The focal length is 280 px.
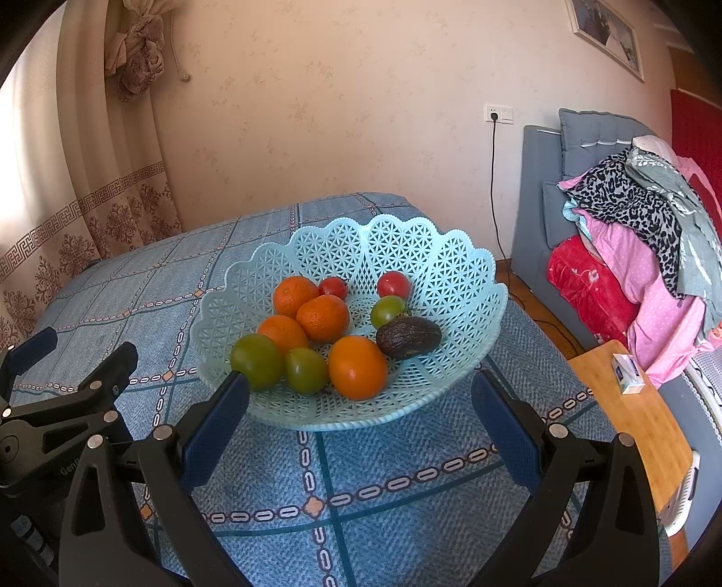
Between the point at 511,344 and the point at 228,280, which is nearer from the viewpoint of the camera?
the point at 511,344

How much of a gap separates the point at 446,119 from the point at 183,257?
45.89 inches

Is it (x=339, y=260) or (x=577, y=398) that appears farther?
(x=339, y=260)

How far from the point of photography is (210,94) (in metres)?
0.783

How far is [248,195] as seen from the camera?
3.527 ft

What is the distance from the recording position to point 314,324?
0.193 meters

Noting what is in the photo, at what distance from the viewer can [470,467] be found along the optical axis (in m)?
0.122

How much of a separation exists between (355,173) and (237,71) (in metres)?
0.695

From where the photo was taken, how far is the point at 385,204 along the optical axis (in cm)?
44.1

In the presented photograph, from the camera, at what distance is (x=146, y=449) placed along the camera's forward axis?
5.1cm

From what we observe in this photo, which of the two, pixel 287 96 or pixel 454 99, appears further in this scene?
pixel 454 99

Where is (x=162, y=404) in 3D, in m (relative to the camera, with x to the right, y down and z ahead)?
(-0.165, 0.091, 0.178)

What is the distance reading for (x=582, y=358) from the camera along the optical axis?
2.036 feet

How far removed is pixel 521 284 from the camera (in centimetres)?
141.7

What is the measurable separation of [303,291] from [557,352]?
0.213m

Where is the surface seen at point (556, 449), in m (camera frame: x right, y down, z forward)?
(0.055, 0.042, 0.053)

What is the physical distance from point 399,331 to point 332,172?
1076 mm

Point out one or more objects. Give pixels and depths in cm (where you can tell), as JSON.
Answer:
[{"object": "cream wall", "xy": [339, 113], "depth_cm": 94.6}, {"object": "fruit basket", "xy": [451, 280], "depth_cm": 21.5}, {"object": "patterned curtain", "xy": [90, 217]}, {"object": "smooth orange", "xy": [358, 367], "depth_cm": 15.5}, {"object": "power socket", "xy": [499, 113], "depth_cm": 99.8}, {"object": "small green tomato", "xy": [388, 312], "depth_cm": 19.6}]
